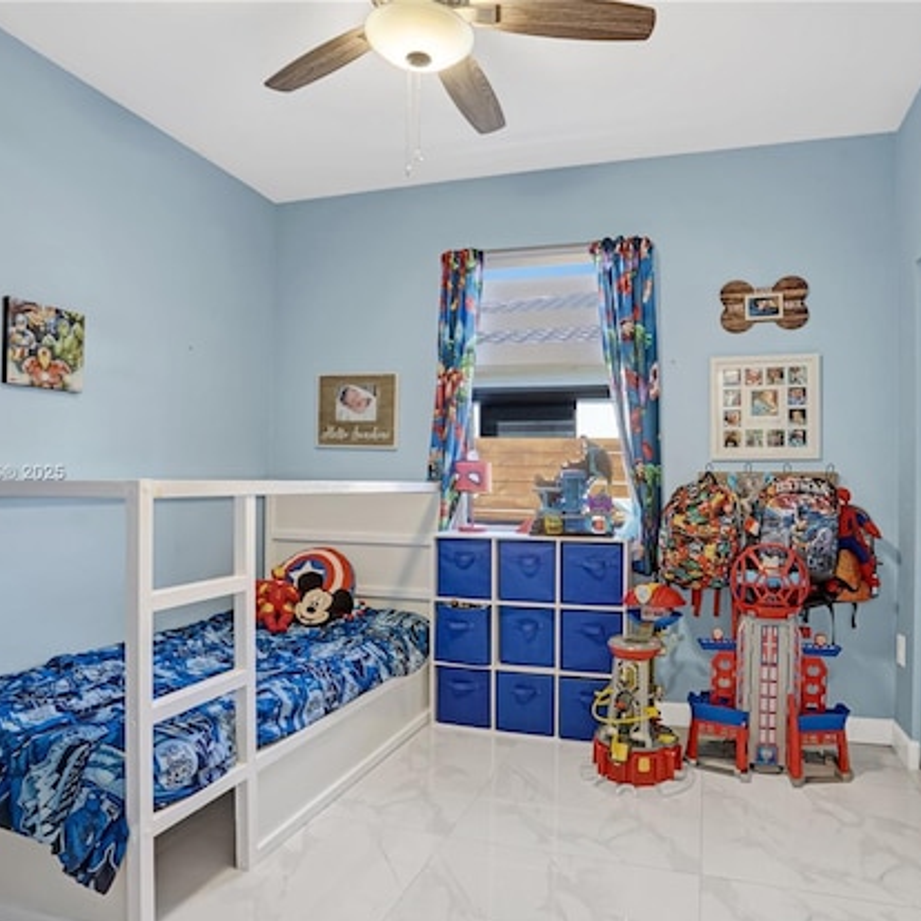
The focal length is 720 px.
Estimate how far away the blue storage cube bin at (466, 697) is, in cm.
320.9
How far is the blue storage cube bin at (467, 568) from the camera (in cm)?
320.9
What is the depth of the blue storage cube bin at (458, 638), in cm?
320.3
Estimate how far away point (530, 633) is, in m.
3.133
